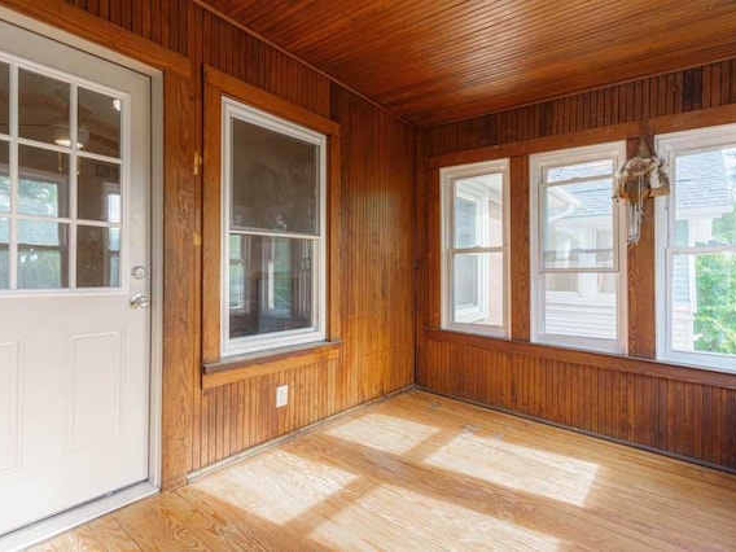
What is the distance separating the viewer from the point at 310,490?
216 centimetres

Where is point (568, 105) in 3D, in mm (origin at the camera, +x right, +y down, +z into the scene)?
(1523, -1296, 3122)

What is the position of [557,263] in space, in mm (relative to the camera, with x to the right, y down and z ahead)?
(1495, -97, 3233)

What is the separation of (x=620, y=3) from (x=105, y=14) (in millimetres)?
2479

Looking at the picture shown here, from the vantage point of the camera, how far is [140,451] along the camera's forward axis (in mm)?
2105

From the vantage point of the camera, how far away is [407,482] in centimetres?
227

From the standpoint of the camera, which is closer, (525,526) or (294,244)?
(525,526)

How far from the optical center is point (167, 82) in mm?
2077

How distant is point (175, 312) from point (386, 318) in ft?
6.31

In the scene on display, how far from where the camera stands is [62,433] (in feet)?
6.03

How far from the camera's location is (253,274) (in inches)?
102

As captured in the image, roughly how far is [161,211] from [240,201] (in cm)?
52

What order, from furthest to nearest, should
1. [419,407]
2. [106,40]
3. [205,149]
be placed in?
[419,407]
[205,149]
[106,40]

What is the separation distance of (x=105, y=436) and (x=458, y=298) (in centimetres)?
286

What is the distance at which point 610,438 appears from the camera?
9.52 feet

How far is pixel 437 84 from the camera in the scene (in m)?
3.04

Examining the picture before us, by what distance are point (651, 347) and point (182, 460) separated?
3.00m

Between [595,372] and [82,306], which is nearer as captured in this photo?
[82,306]

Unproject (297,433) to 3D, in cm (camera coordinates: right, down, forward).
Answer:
(-48, 108, 281)

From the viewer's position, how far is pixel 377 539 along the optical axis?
179cm

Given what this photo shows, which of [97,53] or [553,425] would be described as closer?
[97,53]

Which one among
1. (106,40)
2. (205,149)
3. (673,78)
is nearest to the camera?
(106,40)

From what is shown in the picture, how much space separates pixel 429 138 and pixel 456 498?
3018mm
